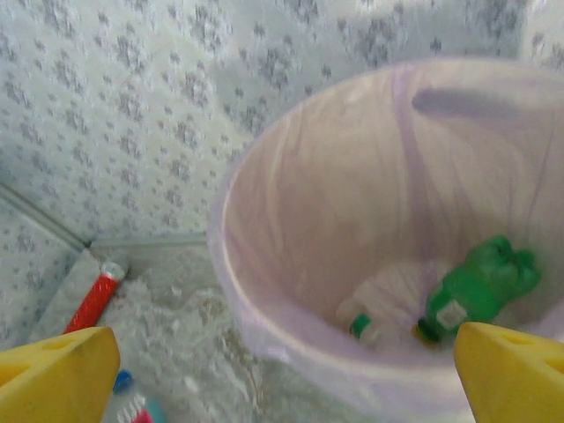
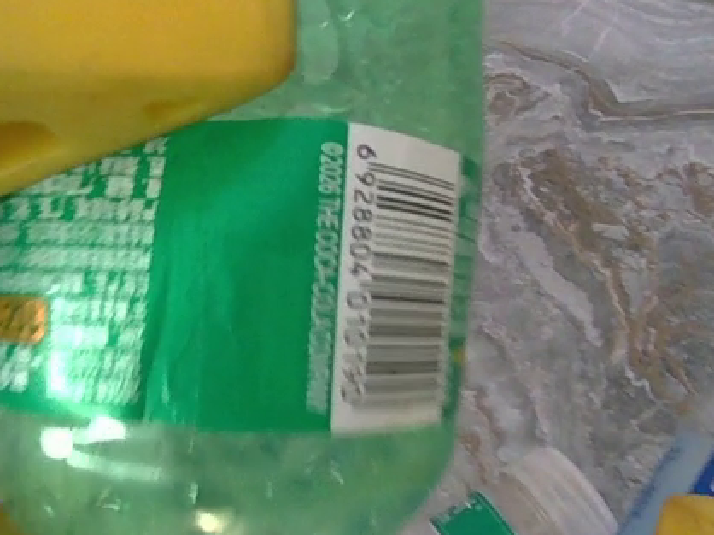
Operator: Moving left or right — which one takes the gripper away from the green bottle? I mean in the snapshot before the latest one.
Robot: left
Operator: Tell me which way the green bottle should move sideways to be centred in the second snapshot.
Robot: right
